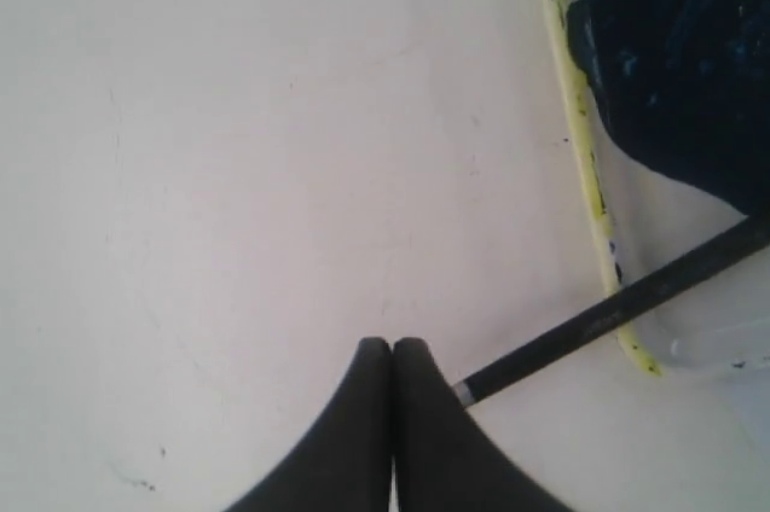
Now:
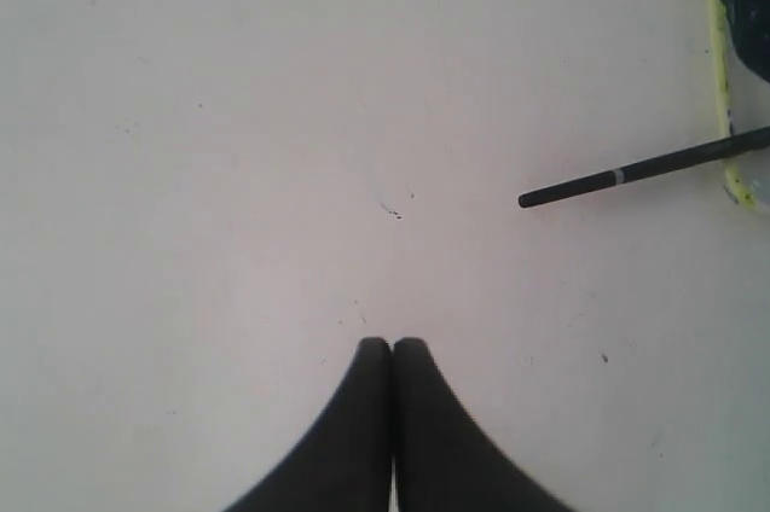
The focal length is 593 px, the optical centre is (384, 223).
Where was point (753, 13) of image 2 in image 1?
[630, 64]
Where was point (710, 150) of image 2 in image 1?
[592, 328]
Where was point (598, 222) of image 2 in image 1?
hidden
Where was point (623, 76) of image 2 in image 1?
[448, 204]
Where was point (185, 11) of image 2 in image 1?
out of view
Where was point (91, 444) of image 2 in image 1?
out of view
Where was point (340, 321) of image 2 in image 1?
out of view
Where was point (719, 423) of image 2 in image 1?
out of view
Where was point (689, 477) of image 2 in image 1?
out of view
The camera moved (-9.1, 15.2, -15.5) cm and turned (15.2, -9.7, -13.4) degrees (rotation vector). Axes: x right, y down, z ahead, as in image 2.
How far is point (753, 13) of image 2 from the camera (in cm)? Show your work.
In image 1: (630, 64)
Lens distortion: small
With the camera's turn undone = (630, 64) rotated by (-15.2, 9.7, 13.4) degrees = (764, 294)
Parallax in y = 294 - 13 = 281 px
Pixels from centre = 294 - 223 = 71 px
Depth = (focal length × move down - pixels from centre × move ahead) / parallax = (593 × 15.2 - 71 × (-15.5)) / 281 = (9013.6 - (-1100.5)) / 281 = 10114.1 / 281 = 36.0 cm
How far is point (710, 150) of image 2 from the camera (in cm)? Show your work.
In image 1: (592, 328)
Lens distortion: small
With the camera's turn undone = (592, 328) rotated by (-15.2, 9.7, 13.4) degrees = (685, 587)
Parallax in y = 587 - 150 = 437 px
Pixels from centre = 587 - 223 = 364 px
Depth = (focal length × move down - pixels from centre × move ahead) / parallax = (593 × 15.2 - 364 × (-15.5)) / 437 = (9013.6 - (-5642)) / 437 = 14655.6 / 437 = 33.5 cm
